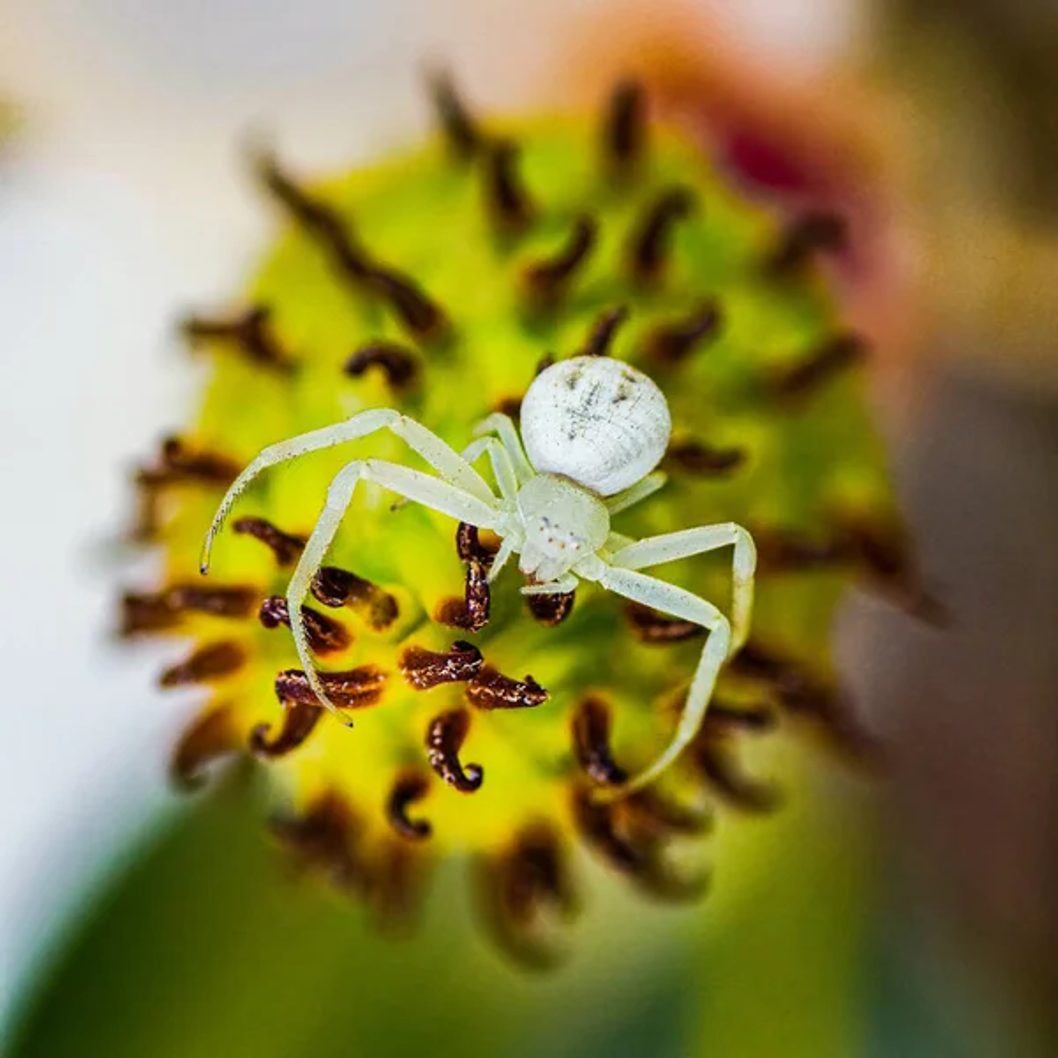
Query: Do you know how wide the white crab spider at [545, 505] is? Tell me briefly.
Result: The white crab spider at [545, 505] is roughly 15 mm across.
